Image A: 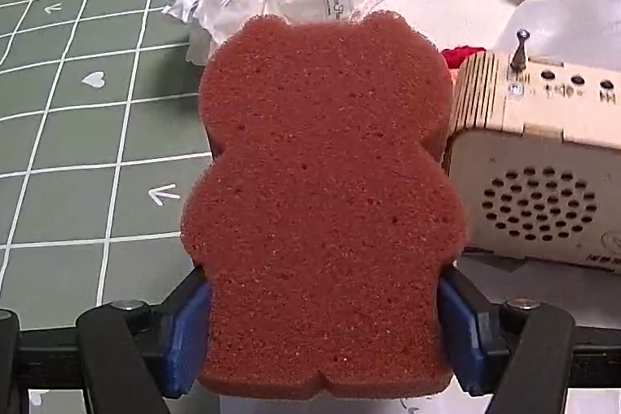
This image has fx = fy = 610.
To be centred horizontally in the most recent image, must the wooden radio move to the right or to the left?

left

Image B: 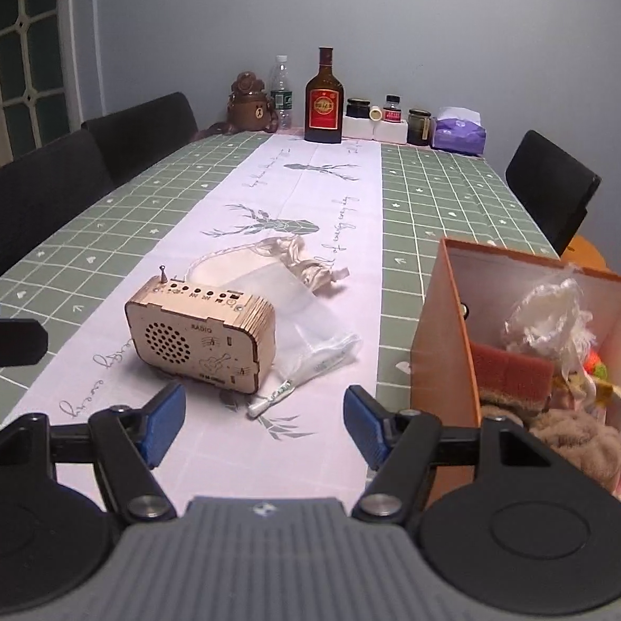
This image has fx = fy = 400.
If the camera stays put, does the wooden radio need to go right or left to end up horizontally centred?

right

